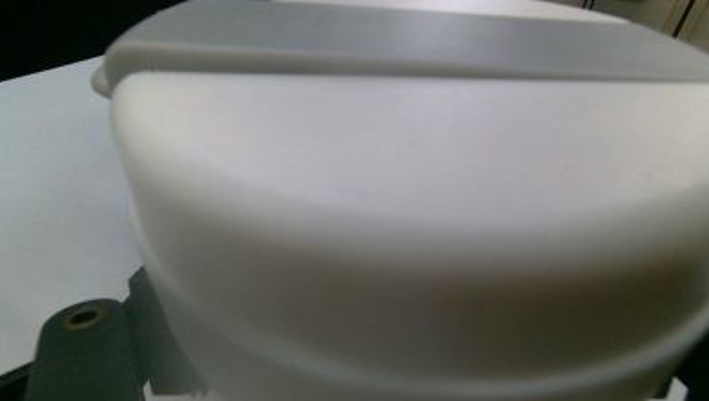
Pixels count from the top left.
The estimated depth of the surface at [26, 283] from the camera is 16 cm.
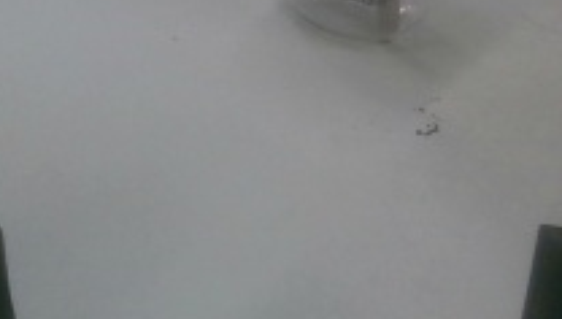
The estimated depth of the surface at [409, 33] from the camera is 31 cm.
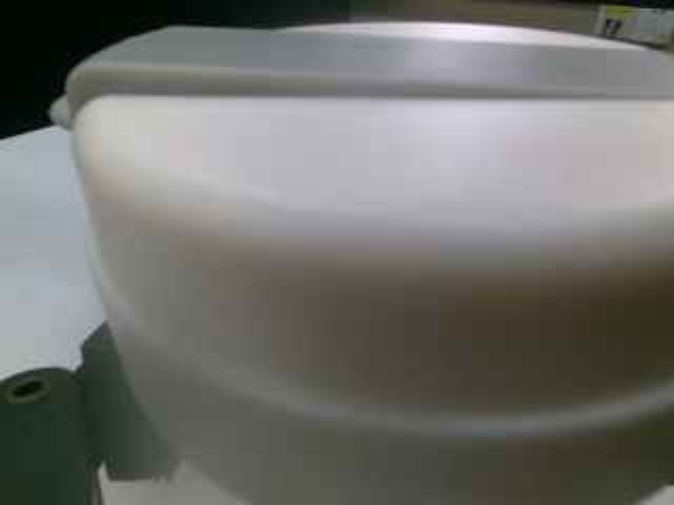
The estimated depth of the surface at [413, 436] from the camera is 6 cm.
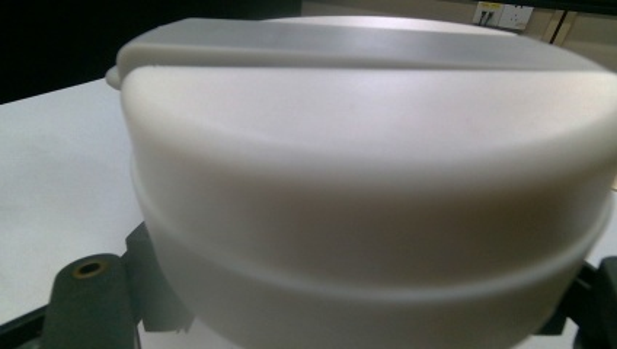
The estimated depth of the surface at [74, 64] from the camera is 62 cm.
